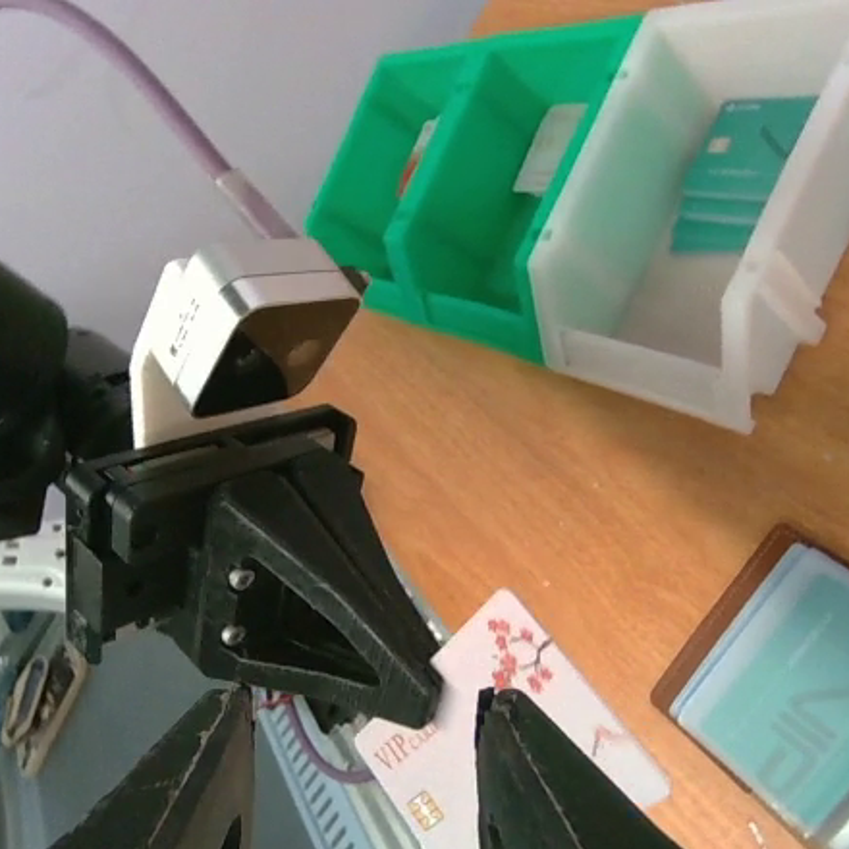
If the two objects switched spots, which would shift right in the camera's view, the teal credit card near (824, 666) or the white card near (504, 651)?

The white card.

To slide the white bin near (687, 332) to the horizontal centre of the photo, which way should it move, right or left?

Left.

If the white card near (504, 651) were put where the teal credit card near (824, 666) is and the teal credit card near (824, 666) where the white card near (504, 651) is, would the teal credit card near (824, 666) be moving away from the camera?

No.

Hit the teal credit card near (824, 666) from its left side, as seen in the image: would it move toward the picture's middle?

No.

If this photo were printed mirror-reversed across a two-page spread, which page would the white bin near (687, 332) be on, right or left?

Left.

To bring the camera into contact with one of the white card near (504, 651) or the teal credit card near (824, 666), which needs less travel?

The white card.

